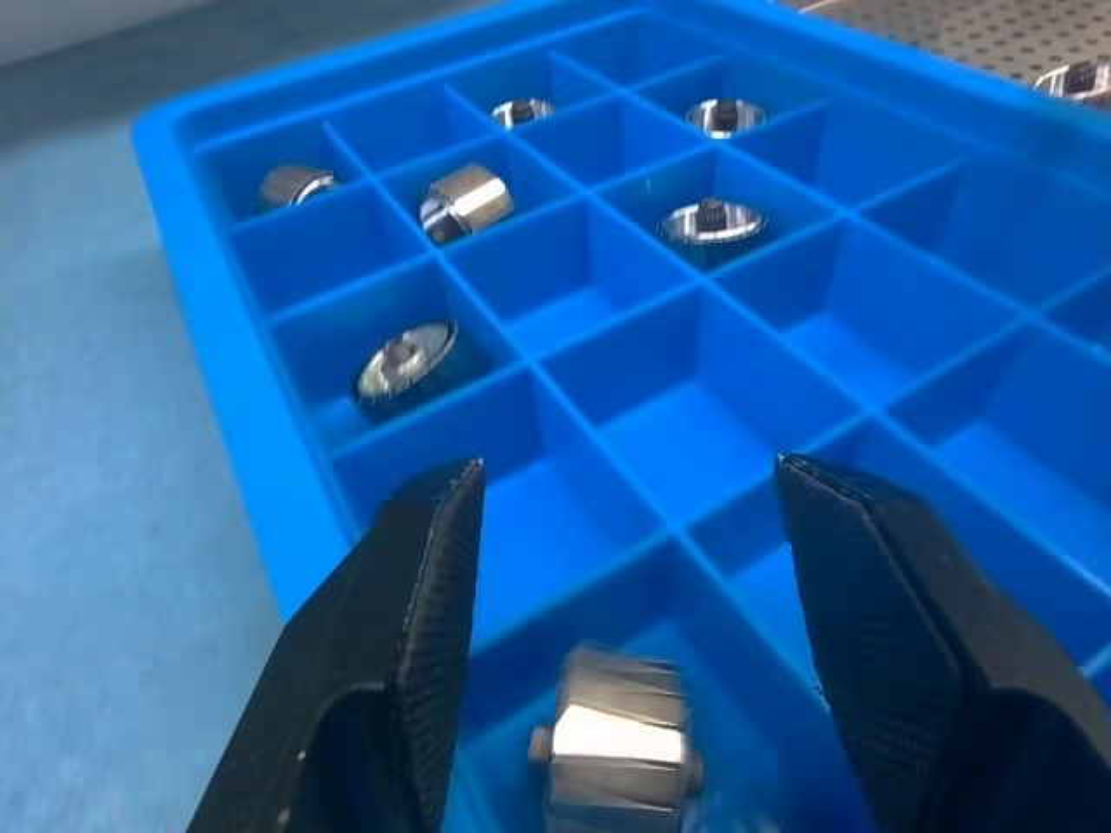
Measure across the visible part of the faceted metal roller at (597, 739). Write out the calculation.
Physical span ≈ 2.7 cm
Opposite edges: (532, 739), (690, 739)
Apparent span = 690 - 532 = 158 px
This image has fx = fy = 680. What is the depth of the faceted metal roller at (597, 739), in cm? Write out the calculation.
Distance = focal length * physical span / apparent span = 680 * 2.7 / 158 = 11.6 cm
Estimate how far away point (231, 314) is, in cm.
15.9
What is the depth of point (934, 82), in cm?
20.6
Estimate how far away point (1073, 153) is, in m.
0.181
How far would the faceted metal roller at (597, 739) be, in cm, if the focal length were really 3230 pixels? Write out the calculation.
Distance = focal length * physical span / apparent span = 3230 * 2.7 / 158 = 55.2 cm
